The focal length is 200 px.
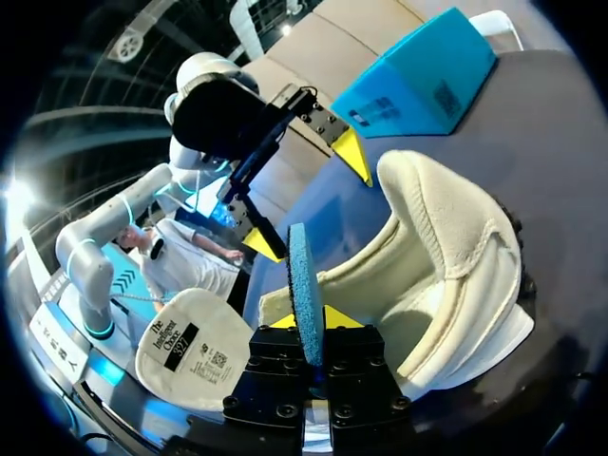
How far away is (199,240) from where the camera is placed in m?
1.191

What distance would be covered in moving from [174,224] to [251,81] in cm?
131.9

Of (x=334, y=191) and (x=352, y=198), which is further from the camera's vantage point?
(x=334, y=191)

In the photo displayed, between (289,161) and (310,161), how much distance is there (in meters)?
0.199

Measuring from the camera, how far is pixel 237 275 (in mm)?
1139

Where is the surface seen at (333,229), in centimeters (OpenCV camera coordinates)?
(3.1, -0.8, 37.6)

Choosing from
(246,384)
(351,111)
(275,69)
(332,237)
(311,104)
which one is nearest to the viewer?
(246,384)

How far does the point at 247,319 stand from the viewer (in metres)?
0.501

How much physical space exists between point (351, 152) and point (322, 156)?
5.915ft

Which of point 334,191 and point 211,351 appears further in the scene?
point 334,191

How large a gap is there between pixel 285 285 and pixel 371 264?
13.18 inches

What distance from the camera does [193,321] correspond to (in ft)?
0.313

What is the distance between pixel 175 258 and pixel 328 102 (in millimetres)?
2033

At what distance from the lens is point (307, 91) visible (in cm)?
13.1

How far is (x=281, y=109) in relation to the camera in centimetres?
14.2

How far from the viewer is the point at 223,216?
6.381 ft

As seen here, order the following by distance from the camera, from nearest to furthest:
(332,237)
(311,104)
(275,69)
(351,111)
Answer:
1. (311,104)
2. (332,237)
3. (351,111)
4. (275,69)

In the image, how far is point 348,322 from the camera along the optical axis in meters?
0.093

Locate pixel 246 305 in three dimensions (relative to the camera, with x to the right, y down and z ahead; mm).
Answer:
(-227, 230, 585)

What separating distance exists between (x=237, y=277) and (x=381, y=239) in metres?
1.184

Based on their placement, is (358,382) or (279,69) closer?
(358,382)

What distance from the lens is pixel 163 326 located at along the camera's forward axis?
3.27 inches

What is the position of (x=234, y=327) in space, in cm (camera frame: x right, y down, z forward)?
(-5.1, 5.7, 10.6)
